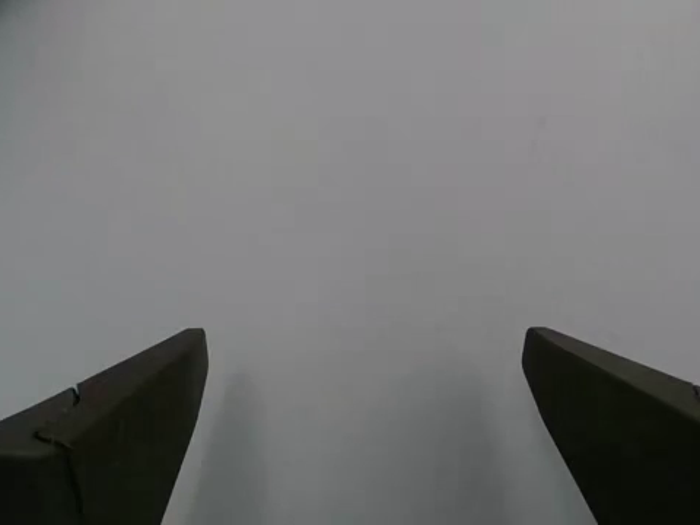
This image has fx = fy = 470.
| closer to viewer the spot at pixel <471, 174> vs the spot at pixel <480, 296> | The spot at pixel <480, 296> |
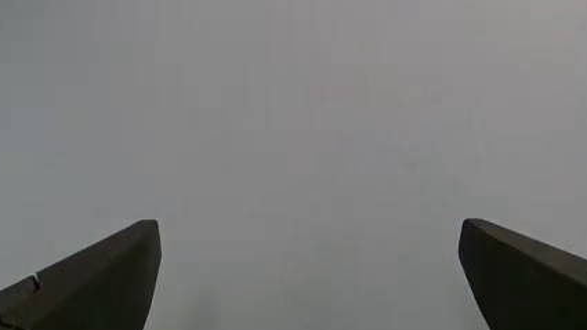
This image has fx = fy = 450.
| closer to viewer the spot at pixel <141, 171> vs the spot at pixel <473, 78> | The spot at pixel <141, 171> |
